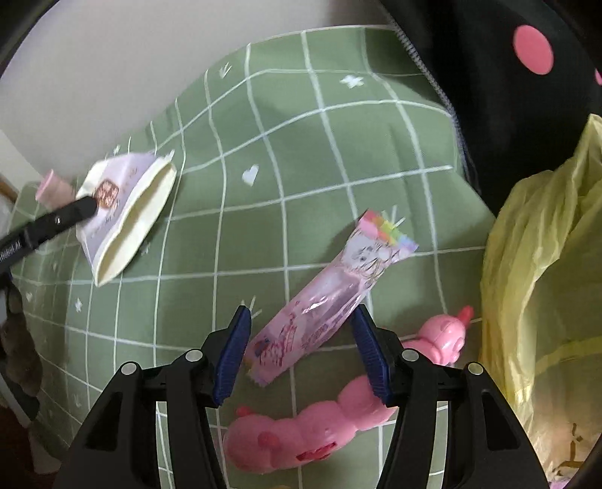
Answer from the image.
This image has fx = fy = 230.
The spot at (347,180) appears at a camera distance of 13.4 cm.
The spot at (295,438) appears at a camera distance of 7.8 cm.
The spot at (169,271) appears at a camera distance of 15.0 cm.
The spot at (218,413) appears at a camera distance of 10.8 cm.
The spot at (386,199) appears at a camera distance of 12.8 cm.
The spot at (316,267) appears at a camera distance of 13.8 cm.
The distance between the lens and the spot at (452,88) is 10.2 cm.
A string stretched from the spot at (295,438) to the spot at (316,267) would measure 9.5 cm.
